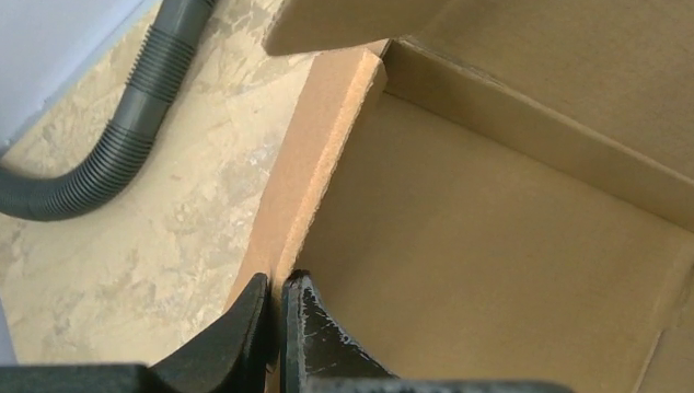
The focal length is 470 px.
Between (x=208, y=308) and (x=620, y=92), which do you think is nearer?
(x=620, y=92)

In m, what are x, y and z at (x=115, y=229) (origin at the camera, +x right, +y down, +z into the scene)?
(-0.238, 0.034, 0.463)

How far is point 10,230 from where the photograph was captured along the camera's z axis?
522 mm

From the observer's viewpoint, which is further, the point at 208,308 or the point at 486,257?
the point at 208,308

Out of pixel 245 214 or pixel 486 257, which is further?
pixel 245 214

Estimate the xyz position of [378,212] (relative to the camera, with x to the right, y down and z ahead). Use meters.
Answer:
(0.013, 0.007, 0.199)

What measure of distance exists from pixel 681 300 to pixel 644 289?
2.6 cm

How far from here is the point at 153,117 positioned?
434 mm

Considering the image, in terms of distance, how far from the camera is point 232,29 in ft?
1.463

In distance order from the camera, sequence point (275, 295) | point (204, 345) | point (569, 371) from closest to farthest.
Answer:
point (204, 345)
point (275, 295)
point (569, 371)

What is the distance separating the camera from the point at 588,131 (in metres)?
0.176

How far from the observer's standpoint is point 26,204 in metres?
0.465

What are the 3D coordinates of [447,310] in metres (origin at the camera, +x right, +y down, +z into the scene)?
(0.045, 0.052, 0.216)

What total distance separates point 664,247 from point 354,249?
0.184m

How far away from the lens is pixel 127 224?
0.458m

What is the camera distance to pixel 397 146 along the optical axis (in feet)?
0.644

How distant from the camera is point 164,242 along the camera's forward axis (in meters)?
0.438

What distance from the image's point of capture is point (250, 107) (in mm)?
425

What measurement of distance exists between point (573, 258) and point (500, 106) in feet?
0.357

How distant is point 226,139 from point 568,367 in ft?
1.057

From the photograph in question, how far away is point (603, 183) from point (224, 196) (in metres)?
0.302

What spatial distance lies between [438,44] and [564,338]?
0.579 ft

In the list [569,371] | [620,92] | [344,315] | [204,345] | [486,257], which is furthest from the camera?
[569,371]
